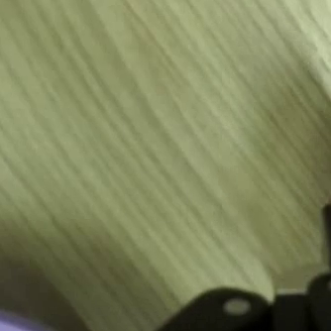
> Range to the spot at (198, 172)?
approximately 19.4cm
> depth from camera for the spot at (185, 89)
approximately 18.9cm
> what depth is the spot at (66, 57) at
approximately 18.7cm
